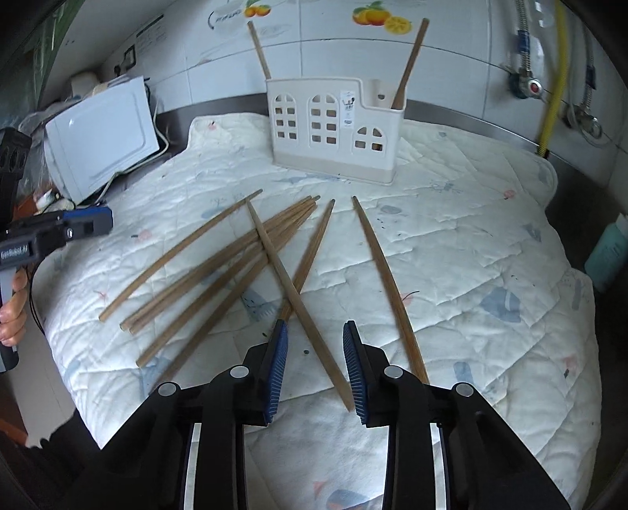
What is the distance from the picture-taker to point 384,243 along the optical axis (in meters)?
0.217

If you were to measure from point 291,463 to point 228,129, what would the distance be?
0.566 meters

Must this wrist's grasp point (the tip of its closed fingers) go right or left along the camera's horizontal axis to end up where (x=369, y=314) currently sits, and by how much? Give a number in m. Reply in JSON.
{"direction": "right", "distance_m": 0.038}

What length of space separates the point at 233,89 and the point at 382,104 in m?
0.353

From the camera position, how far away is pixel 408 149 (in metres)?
0.343

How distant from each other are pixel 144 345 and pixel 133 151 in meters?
0.586

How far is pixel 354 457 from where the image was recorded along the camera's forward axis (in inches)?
3.84

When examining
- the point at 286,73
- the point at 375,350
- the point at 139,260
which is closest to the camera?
the point at 375,350

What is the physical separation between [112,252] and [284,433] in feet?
0.937

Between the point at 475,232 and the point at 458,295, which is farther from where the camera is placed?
the point at 475,232

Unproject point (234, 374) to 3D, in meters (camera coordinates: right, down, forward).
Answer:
(-0.028, 0.038, 0.075)

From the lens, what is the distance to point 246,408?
6.3 centimetres

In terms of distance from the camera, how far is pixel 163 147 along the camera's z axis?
542mm

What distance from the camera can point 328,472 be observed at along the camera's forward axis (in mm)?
92

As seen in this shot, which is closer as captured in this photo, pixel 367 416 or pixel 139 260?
pixel 367 416

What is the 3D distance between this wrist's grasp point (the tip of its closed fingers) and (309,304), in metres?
0.044

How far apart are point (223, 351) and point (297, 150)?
0.288m

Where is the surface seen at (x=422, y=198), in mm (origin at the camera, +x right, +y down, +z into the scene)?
(140, -88, 279)

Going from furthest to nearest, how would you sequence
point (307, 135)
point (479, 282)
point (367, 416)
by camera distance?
point (307, 135)
point (479, 282)
point (367, 416)

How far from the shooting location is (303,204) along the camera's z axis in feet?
0.852

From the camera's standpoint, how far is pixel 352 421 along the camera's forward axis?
0.370 ft

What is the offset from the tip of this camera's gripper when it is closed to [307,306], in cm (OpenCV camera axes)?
(-0.5, -0.8, 4.1)

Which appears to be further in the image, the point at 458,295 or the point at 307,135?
the point at 307,135

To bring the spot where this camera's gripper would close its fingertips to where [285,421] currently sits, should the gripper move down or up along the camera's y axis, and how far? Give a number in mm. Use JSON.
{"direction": "down", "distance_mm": 50}

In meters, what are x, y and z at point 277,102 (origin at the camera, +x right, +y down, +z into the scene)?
(-0.051, -0.232, 0.281)

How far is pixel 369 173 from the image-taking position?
0.300 metres

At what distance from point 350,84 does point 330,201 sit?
149 millimetres
